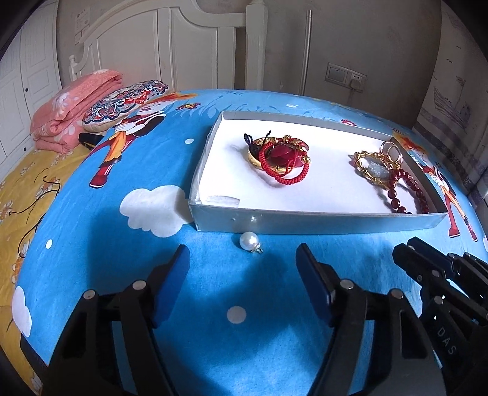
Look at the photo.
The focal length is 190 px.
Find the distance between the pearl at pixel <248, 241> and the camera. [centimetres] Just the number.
13.4

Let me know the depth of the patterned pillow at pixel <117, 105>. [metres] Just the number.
0.470

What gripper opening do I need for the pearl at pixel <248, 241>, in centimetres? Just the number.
1.4

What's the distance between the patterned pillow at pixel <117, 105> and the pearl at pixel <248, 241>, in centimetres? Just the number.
64.7

